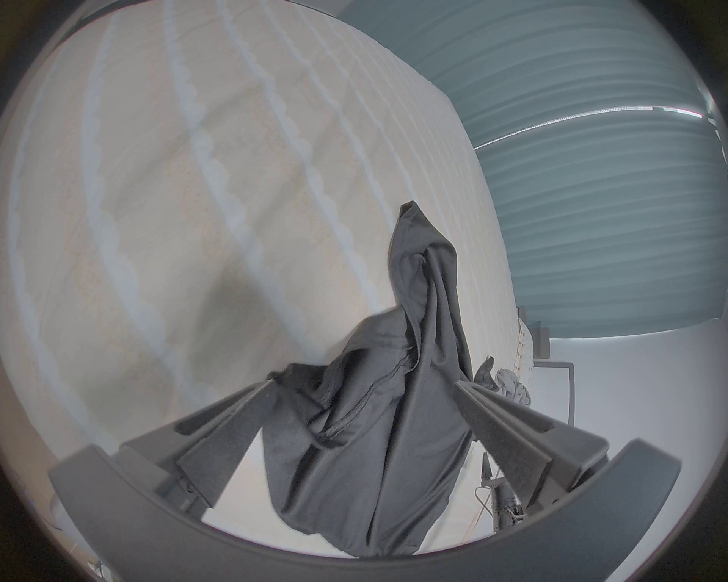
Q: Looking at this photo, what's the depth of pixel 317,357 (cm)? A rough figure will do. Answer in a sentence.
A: In this image, the depth of pixel 317,357 is roughly 14 cm.
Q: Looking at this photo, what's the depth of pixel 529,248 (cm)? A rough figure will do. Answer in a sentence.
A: In this image, the depth of pixel 529,248 is roughly 114 cm.
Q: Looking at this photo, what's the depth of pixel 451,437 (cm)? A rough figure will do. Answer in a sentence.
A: In this image, the depth of pixel 451,437 is roughly 28 cm.
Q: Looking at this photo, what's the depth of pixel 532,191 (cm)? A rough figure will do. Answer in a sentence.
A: In this image, the depth of pixel 532,191 is roughly 93 cm.
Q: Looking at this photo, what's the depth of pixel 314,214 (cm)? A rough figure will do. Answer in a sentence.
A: In this image, the depth of pixel 314,214 is roughly 15 cm.
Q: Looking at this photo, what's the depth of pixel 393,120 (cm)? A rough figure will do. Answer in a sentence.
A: In this image, the depth of pixel 393,120 is roughly 26 cm.
